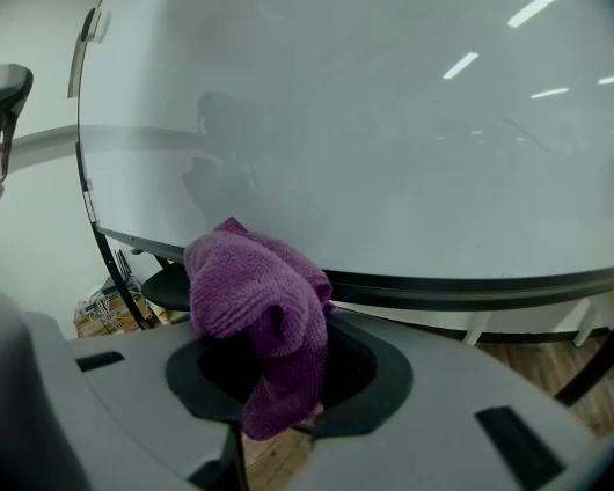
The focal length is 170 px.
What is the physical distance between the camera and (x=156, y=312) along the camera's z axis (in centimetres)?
96.5

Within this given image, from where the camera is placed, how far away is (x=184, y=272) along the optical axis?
80.7 cm

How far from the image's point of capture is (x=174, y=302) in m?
0.652

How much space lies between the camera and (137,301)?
874 millimetres
